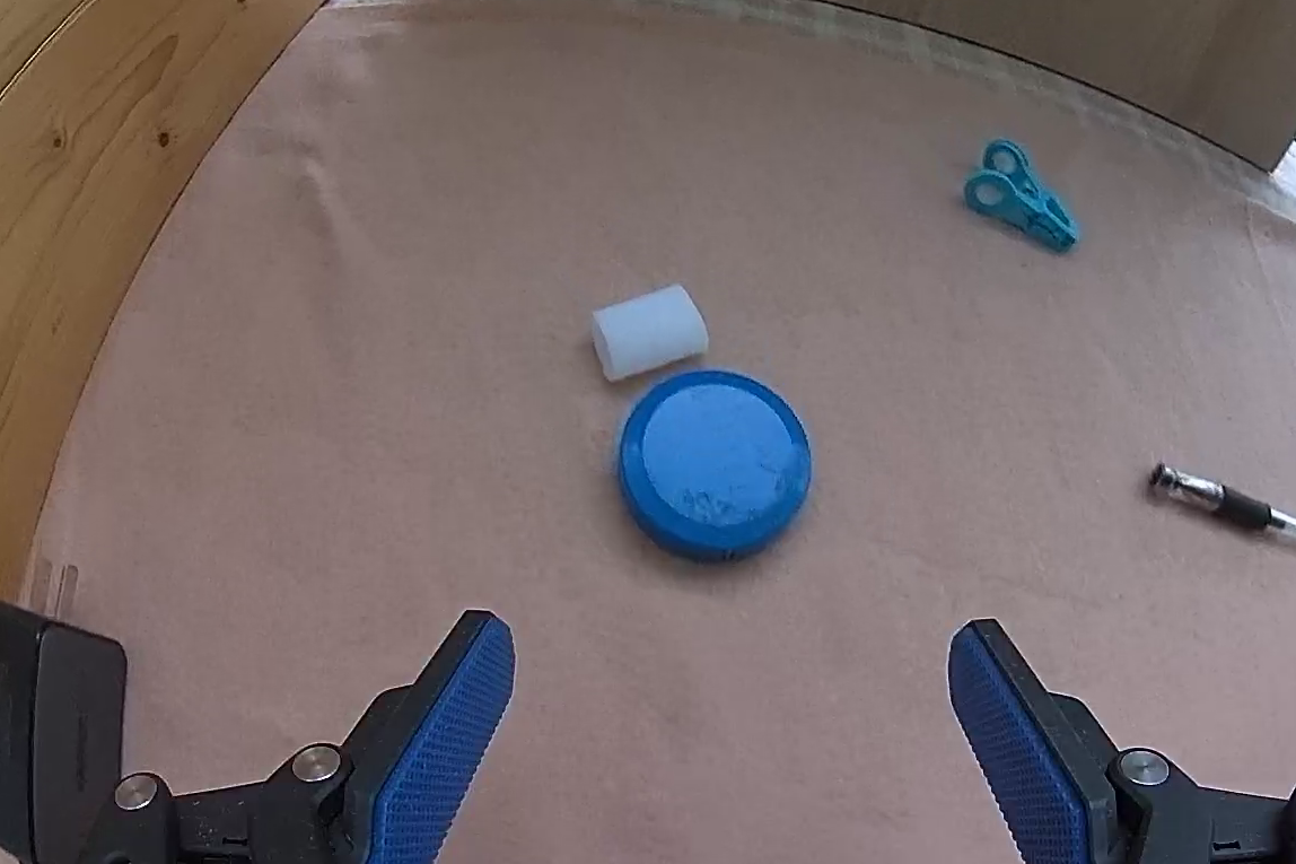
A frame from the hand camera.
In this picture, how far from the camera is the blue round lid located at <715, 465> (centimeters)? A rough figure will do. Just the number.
18
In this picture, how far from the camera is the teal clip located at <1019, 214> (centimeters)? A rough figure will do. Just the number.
25
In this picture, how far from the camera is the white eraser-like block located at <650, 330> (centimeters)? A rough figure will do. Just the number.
19
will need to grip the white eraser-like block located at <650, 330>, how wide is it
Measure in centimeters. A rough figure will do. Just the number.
2
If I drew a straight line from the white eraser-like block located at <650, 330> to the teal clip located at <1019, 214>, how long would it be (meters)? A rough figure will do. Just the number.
0.16
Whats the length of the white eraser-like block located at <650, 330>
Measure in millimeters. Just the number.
32
